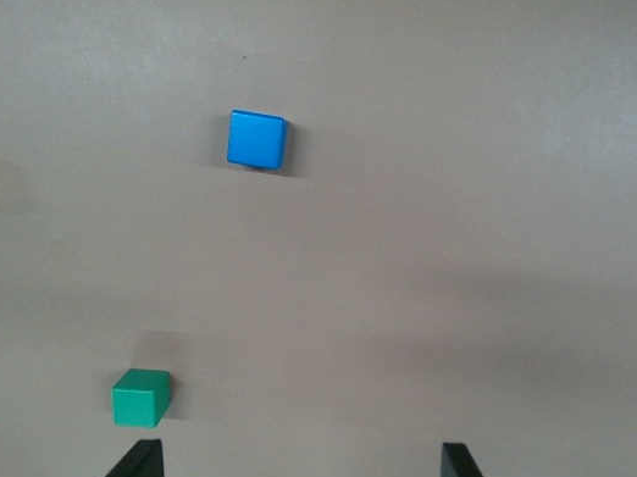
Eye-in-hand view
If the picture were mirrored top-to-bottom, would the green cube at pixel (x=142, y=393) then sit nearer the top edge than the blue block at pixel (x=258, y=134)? yes
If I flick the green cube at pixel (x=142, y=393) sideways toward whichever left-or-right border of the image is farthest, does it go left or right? right
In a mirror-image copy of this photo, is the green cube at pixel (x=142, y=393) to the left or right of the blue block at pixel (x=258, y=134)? right
